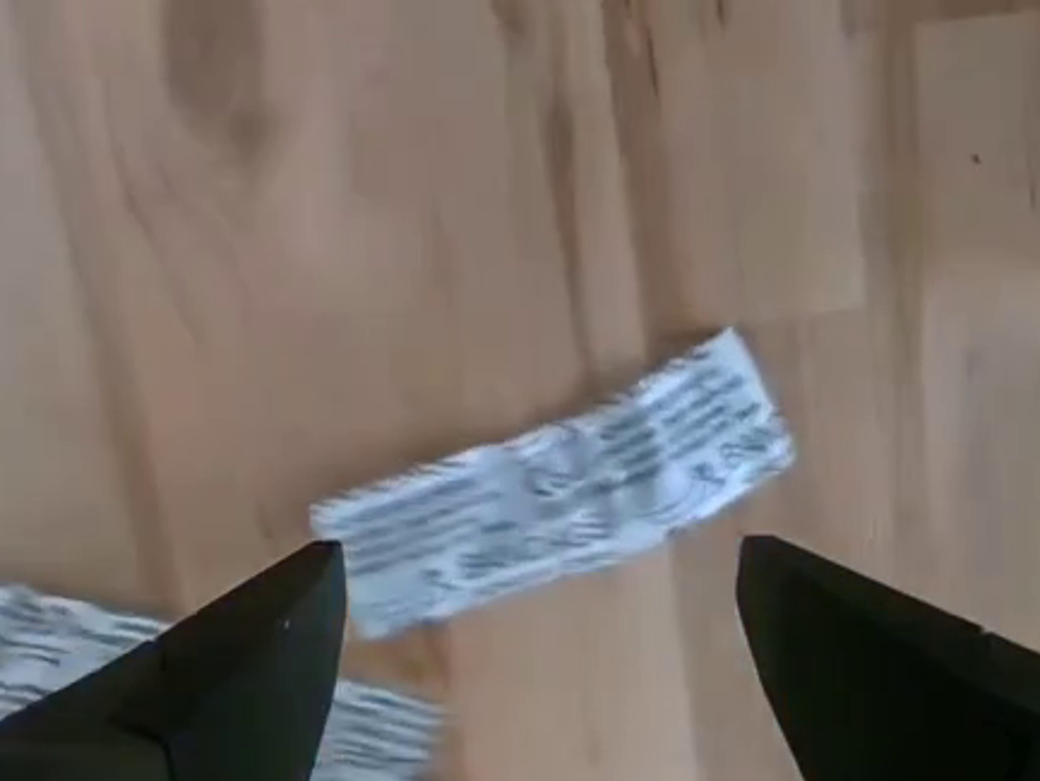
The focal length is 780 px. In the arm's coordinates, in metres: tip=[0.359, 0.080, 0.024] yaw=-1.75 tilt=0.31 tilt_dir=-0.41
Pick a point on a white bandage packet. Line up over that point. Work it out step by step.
White bandage packet: at (544, 505)
Going straight down, the gripper lands at: (527, 525)
Offset right in the picture ≈ 0.002 m
Offset up in the picture ≈ 0.003 m
Picture right, in the arm's axes = (cos(yaw), sin(yaw)) = (cos(-1.75), sin(-1.75)) = (-0.178, -0.984)
Picture up, in the arm's axes = (-sin(yaw), cos(yaw)) = (0.984, -0.178)
Move = offset right * picture right + offset up * picture up = 0.002 * (-0.178, -0.984) + 0.003 * (0.984, -0.178) = (0.003, -0.003) m
New position = tip + move = (0.359, 0.080) + (0.003, -0.003) = (0.362, 0.077) m
Distance to move = sqrt(0.003^2 + (-0.003)^2) = 0.004 m
Lined up before the move (within 0.02 m)? 0.004 < 0.02, so yes
